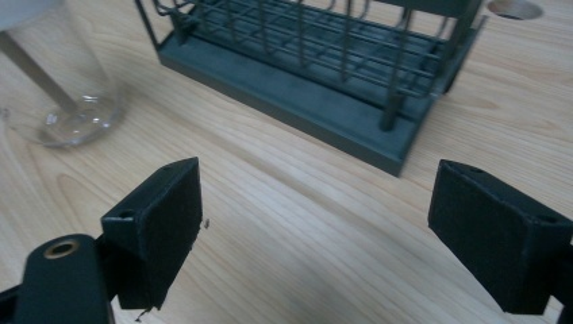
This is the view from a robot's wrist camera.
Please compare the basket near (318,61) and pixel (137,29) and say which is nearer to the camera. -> basket near (318,61)
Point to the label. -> can't see any label
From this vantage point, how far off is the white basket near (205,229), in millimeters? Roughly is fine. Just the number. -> not visible
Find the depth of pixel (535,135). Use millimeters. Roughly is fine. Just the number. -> 191
